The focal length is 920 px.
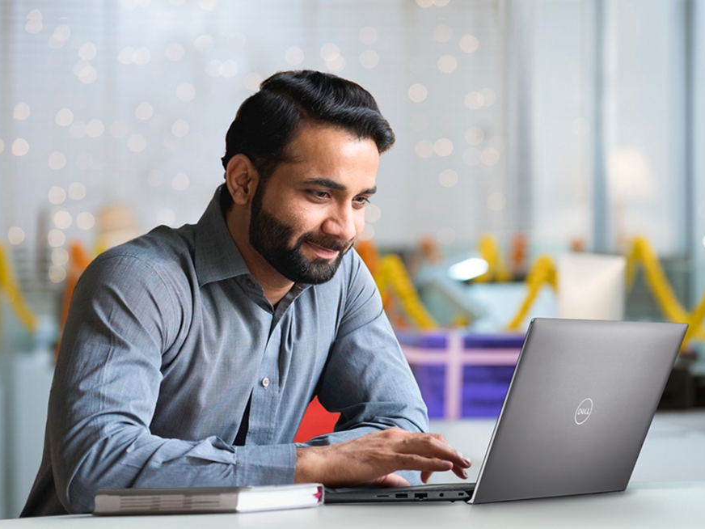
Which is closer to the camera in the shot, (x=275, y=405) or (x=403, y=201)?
(x=275, y=405)

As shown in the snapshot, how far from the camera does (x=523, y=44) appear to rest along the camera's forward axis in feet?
18.3

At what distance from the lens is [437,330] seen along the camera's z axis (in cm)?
504

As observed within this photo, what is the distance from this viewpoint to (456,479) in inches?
64.5

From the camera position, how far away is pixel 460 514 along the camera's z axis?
1223 mm

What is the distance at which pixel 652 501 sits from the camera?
1.35 metres

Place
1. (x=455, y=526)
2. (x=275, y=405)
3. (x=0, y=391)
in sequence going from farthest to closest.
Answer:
(x=0, y=391)
(x=275, y=405)
(x=455, y=526)

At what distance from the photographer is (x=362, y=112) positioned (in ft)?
5.41

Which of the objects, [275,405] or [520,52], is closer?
[275,405]

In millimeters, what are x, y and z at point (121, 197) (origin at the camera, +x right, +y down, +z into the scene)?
(-1237, -357, 4944)

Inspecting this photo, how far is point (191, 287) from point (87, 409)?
12.3 inches

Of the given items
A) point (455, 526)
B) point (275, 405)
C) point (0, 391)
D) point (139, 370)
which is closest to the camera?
point (455, 526)

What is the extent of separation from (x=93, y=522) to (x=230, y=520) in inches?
6.8

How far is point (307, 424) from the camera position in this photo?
1.87m

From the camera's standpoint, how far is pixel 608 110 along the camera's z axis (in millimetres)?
5579

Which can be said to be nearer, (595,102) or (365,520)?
(365,520)

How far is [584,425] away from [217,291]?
68cm

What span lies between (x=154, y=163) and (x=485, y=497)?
4.01 m

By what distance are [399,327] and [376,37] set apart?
5.50 ft

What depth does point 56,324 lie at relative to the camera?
4882mm

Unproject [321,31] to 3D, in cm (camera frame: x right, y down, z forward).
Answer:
(-18, -132, 524)

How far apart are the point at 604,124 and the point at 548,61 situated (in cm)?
50

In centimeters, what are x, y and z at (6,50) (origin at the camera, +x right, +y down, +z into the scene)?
(-180, -111, 479)
